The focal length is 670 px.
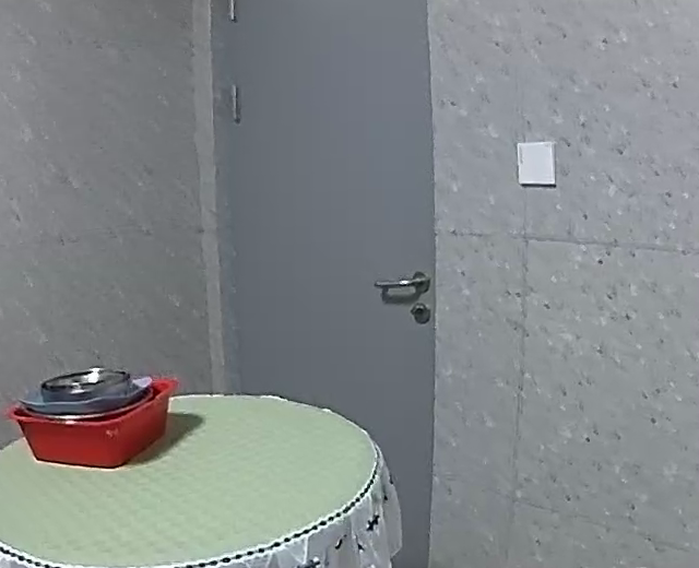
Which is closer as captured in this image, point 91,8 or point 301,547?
point 301,547

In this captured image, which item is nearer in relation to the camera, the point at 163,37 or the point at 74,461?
the point at 74,461

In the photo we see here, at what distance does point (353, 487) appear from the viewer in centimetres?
60.5

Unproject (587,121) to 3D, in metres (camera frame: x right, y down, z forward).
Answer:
(0.396, -0.283, 1.063)

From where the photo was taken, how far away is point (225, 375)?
1.963 m

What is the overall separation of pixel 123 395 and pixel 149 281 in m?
1.116

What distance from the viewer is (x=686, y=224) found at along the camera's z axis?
0.958 meters

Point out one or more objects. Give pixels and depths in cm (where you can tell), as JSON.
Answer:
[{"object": "small round table", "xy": [209, 494]}, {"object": "red basin", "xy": [96, 427], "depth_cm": 67.6}, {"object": "shut grey door", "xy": [329, 176]}]

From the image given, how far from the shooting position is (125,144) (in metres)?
1.708

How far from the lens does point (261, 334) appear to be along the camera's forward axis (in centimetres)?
183.1

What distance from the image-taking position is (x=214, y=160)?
186.7 cm

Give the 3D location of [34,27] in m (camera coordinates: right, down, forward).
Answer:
(-0.789, -0.688, 1.505)

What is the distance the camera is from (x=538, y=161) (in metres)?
1.131

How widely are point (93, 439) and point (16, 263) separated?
102.1 centimetres

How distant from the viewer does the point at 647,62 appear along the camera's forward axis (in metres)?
0.966

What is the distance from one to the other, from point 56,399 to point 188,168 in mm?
1246

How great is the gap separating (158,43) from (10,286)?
2.570 feet
